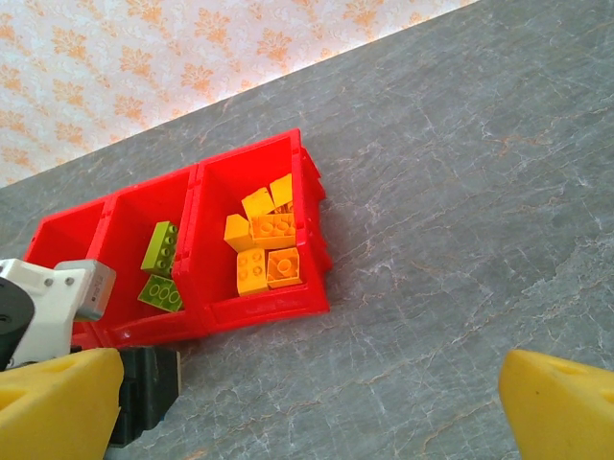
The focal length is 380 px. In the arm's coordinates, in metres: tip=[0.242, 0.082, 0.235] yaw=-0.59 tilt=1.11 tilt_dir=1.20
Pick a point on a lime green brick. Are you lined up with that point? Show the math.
Lime green brick: pixel (158, 259)
Going straight down, the gripper lands at: (437, 445)
Error right in the picture ≈ -0.261 m
Error up in the picture ≈ 0.185 m
Picture right, in the arm's axes = (cos(yaw), sin(yaw)) = (cos(-0.59), sin(-0.59)) = (0.831, -0.556)
Picture up, in the arm's axes = (-sin(yaw), cos(yaw)) = (0.556, 0.831)
Move = error right × picture right + error up × picture up = -0.261 × (0.831, -0.556) + 0.185 × (0.556, 0.831) = (-0.114, 0.299) m
Target = tip + move = (0.242, 0.082) + (-0.114, 0.299) = (0.128, 0.381) m
Distance to move = √((-0.114)² + 0.299²) = 0.320 m
Lined up (within 0.02 m)? 0.320 ≥ 0.02, so no
